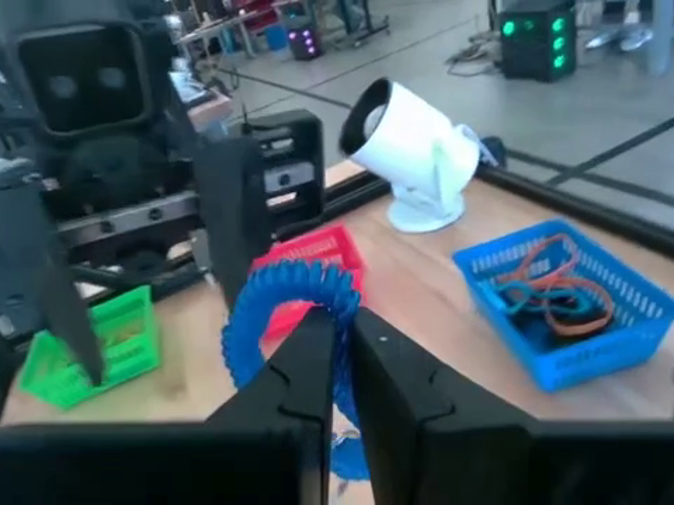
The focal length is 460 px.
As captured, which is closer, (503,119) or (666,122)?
(666,122)

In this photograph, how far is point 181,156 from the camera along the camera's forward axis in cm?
19.2

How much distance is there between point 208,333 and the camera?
556mm

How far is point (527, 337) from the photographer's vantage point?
414 millimetres

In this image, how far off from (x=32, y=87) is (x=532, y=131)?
2.96 metres

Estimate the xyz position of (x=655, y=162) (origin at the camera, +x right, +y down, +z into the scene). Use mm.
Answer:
(1425, -407, 2144)

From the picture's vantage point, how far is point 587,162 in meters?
2.30

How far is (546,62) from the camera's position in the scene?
10.653 feet

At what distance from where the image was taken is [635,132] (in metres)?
2.40

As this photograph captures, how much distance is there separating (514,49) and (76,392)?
3.74m

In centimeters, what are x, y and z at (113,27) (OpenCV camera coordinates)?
(-8.1, -8.2, 15.7)

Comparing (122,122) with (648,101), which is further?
(648,101)

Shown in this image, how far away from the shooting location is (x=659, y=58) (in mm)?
2901

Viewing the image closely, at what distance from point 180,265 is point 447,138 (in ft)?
1.40

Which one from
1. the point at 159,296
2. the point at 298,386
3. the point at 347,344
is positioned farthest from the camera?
the point at 159,296

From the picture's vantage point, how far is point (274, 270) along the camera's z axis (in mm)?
107

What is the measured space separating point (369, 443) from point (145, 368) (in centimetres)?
49.7
